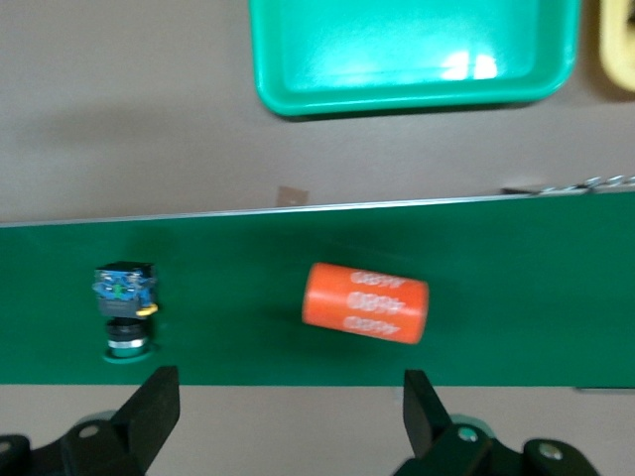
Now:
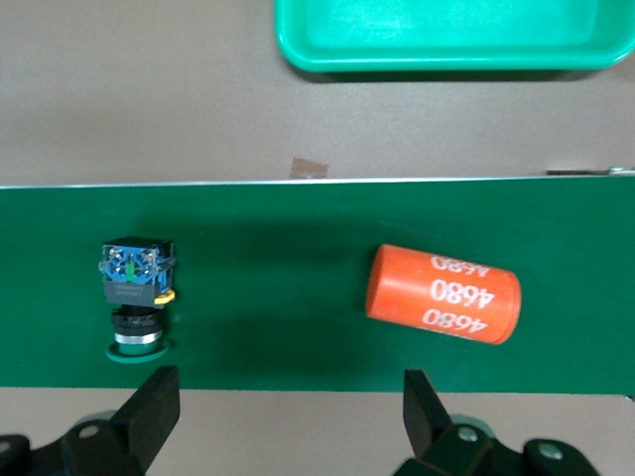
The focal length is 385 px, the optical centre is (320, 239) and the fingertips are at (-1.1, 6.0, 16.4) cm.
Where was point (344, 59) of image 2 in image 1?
[315, 103]
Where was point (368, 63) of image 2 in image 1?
[334, 106]
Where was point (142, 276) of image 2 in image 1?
[127, 293]
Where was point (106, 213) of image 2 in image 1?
[101, 243]
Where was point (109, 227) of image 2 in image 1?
[102, 254]
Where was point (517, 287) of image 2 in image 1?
[426, 295]
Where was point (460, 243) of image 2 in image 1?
[392, 258]
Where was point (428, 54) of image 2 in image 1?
[386, 94]
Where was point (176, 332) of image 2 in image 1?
[160, 338]
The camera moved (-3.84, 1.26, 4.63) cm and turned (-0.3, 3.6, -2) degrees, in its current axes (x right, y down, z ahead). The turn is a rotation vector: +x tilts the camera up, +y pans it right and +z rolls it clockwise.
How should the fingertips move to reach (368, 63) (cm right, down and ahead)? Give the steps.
In image 1: (334, 106)
Lens distortion: small
With the camera's turn undone = (334, 106) rotated by (0.3, -3.6, 2) degrees = (314, 104)
Shift in x = 314 − 368 = -54 px
Pixels from centre = 314 − 320 = -6 px
Depth = (focal length × move right − pixels from centre × move ahead) ÷ shift = (385 × (-3.84) − (-6) × 4.63) ÷ (-54) = (-1478.4 − (-27.78)) ÷ (-54) = -1450.62 ÷ (-54) = 26.9 cm
Right of the camera = (x − centre x) × depth ÷ focal length = (368 − 320) × 26.9 ÷ 385 = 3.4 cm
Down from the camera = (y − centre y) × depth ÷ focal length = (63 − 239) × 26.9 ÷ 385 = -12.3 cm
Offset = (right, down, depth) − fingertips = (3.4, -12.3, 26.9) − (-1.1, 6.0, 16.4) = (4.5, -18.3, 10.5) cm
Between the fingers? no
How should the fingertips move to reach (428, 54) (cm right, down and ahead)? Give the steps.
In image 1: (386, 94)
Lens distortion: small
With the camera's turn undone = (386, 94) rotated by (0.3, -3.6, 2) degrees = (366, 95)
Shift in x = 366 − 428 = -62 px
Pixels from centre = 366 − 320 = 46 px
Depth = (focal length × move right − pixels from centre × move ahead) ÷ shift = (385 × (-3.84) − 46 × 4.63) ÷ (-62) = (-1478.4 − 212.98) ÷ (-62) = -1691.38 ÷ (-62) = 27.3 cm
Right of the camera ≈ 7.7 cm
Down from the camera ≈ -13.3 cm
Offset = (right, down, depth) − fingertips = (7.7, -13.3, 27.3) − (-1.1, 6.0, 16.4) = (8.8, -19.3, 10.9) cm
Between the fingers? no
